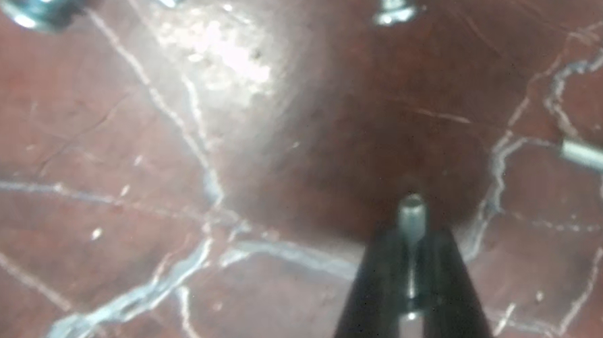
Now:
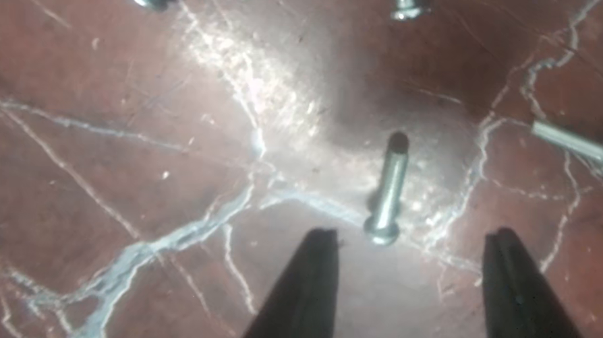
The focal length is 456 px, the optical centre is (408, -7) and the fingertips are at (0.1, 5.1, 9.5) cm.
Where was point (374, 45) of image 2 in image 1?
[355, 57]
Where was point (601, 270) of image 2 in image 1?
out of view
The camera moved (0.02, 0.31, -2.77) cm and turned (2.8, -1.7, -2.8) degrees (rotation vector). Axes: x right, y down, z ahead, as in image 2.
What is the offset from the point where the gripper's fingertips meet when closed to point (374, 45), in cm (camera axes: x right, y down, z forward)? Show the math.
Match in image 1: (355, 57)
Lens distortion: small
With the camera's turn undone = (355, 57) rotated by (-2.8, 1.7, 2.8) degrees = (365, 77)
Parallax in y = 77 - 45 = 32 px
Pixels from centre = 77 - (-7) = 84 px
Depth = (focal length * move down - pixels from centre * move ahead) / parallax = (456 * 0.31 - 84 * (-2.77)) / 32 = (141.36 - (-232.68)) / 32 = 374.04 / 32 = 11.7 cm
Right of the camera = (x - centre x) * depth / focal length = (374 - 408) * 11.7 / 456 = -0.9 cm
Down from the camera = (y - centre y) * depth / focal length = (45 - (-7)) * 11.7 / 456 = 1.3 cm
Offset = (right, down, depth) - fingertips = (-0.9, 1.3, 11.7) - (0.1, 5.1, 9.5) = (-1.0, -3.8, 2.2) cm
If I closed now, would that point be between the fingertips? no
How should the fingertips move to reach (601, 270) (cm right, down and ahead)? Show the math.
Match in image 1: out of view, so can't triangulate
Estimated depth: about 13.0 cm
Right of the camera: about 5.5 cm
Down from the camera: about 7.4 cm
Offset = (right, down, depth) - fingertips = (5.5, 7.4, 13.0) - (0.1, 5.1, 9.5) = (5.4, 2.3, 3.5) cm
If I closed now, would that point be between the fingertips? no
